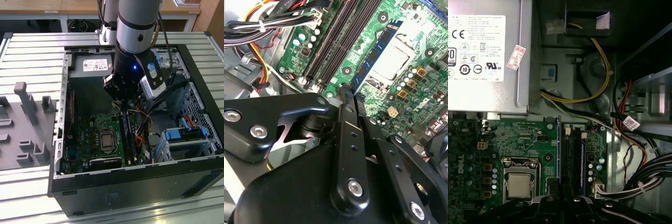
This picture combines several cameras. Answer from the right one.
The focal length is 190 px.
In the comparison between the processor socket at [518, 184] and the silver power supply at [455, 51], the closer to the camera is the silver power supply.
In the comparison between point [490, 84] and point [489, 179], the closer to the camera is point [490, 84].
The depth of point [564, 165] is 24.8 cm.
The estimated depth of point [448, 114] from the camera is 25.3 cm.
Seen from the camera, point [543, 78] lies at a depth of 26.6 cm.
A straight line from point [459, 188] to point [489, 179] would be 4.6 cm long.
